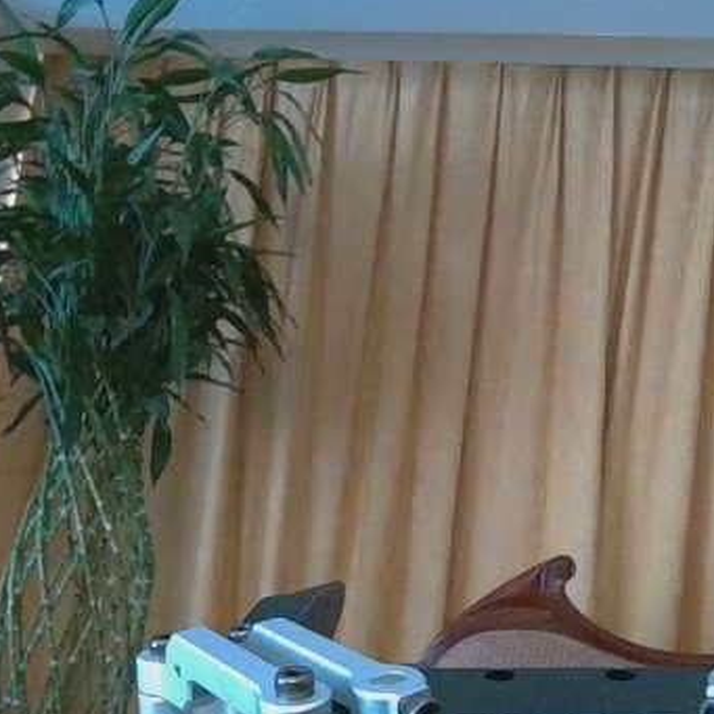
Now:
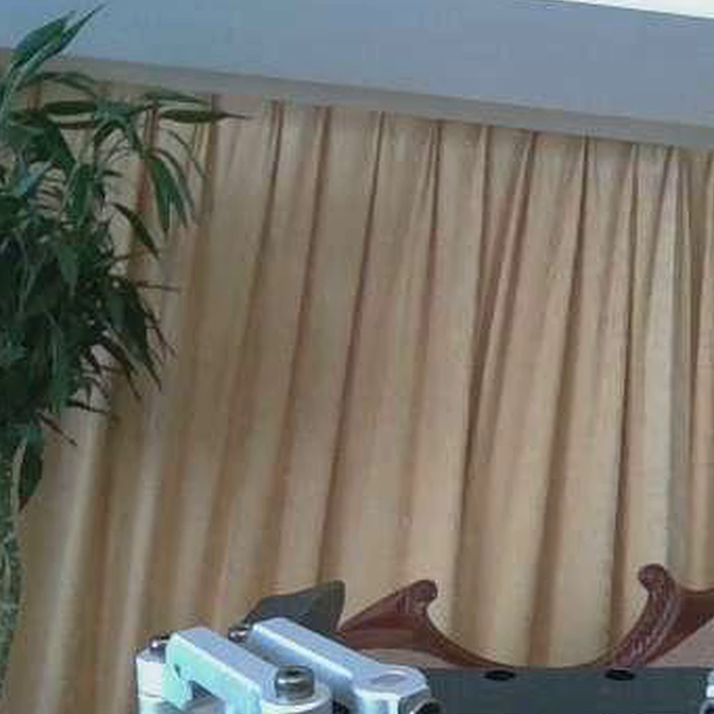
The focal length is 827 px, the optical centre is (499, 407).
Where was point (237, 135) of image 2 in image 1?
[355, 98]
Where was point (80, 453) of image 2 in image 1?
[212, 429]
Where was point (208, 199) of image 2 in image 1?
[328, 167]
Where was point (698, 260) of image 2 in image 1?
out of view
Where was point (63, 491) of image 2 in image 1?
[199, 468]
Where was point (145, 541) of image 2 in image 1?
[278, 518]
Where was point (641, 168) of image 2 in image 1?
out of view
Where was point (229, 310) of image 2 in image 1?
[352, 281]
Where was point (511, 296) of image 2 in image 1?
[648, 250]
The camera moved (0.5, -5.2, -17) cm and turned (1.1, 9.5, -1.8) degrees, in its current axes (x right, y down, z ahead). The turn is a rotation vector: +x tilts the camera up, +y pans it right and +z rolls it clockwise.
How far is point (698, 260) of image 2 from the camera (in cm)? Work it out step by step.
Same point in image 1: out of view, so can't triangulate
Estimated depth ≈ 274.3 cm
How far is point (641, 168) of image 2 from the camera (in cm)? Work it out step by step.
Same point in image 1: out of view, so can't triangulate
Estimated depth ≈ 273.8 cm
